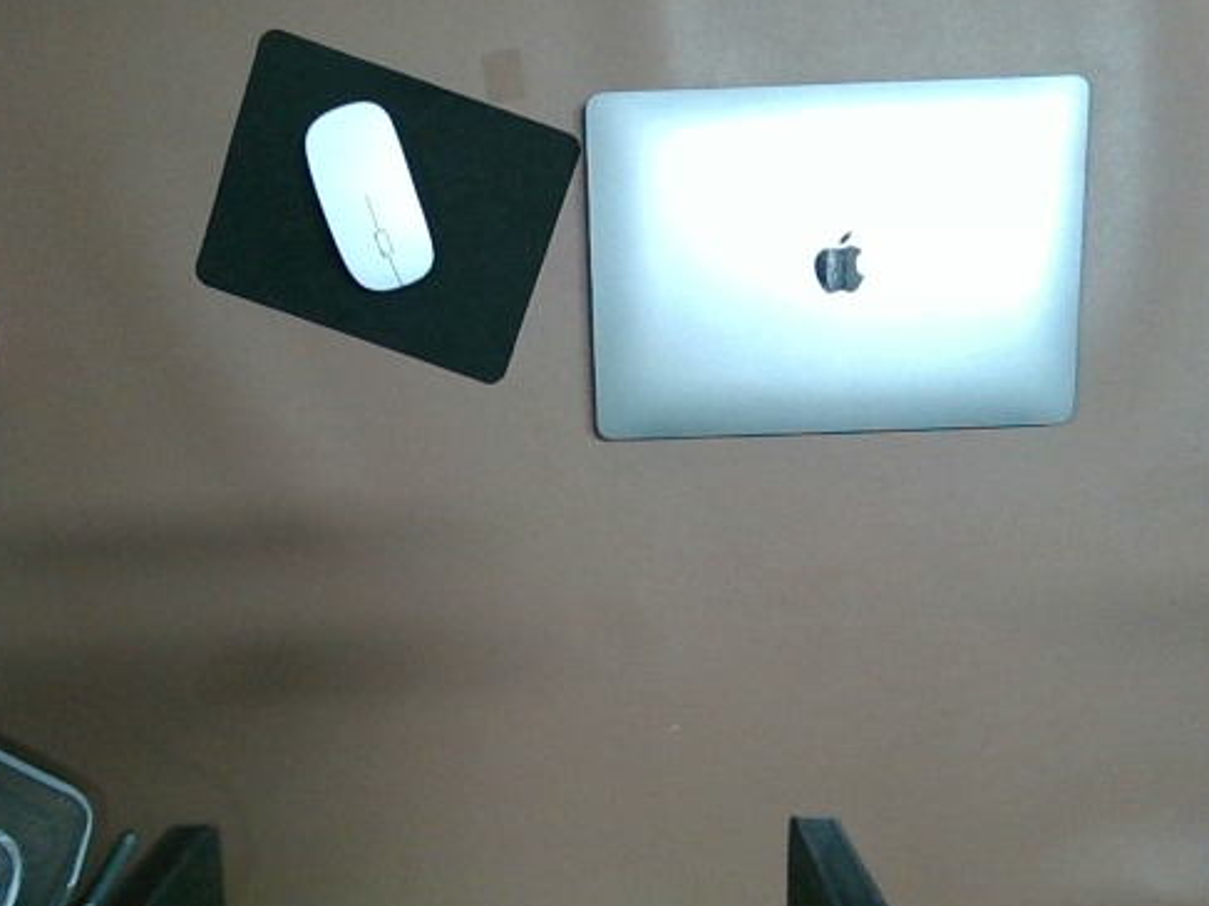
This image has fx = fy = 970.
- In the camera's image, would moving the dark apple logo straight to the left head it toward the white mouse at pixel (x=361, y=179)?
= yes
- If the arm must stay on the far side of the white mouse from the dark apple logo, which side of the white mouse should it be on, left or right?
= left
